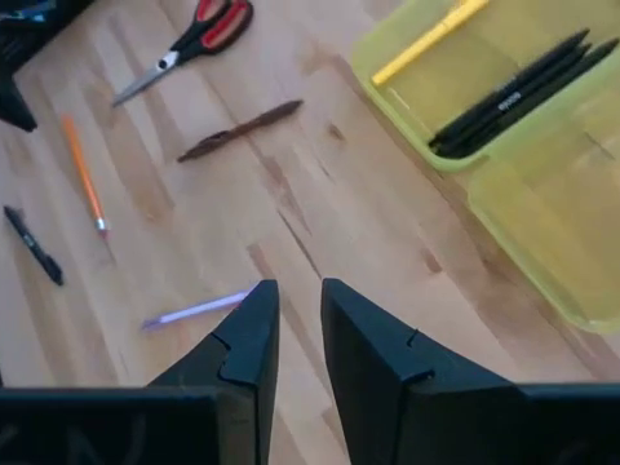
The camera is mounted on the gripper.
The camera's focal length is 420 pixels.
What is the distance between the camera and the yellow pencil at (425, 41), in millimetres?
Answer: Maybe 370 millimetres.
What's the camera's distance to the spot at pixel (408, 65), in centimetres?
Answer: The depth is 38.2 centimetres.
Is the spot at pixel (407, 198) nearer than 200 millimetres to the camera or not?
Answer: no
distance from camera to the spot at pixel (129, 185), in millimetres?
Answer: The spot at pixel (129, 185) sits about 440 millimetres away.
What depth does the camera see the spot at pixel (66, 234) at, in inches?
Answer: I'd say 17.7 inches.
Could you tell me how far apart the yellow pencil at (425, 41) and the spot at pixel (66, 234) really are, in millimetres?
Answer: That's roughly 417 millimetres.
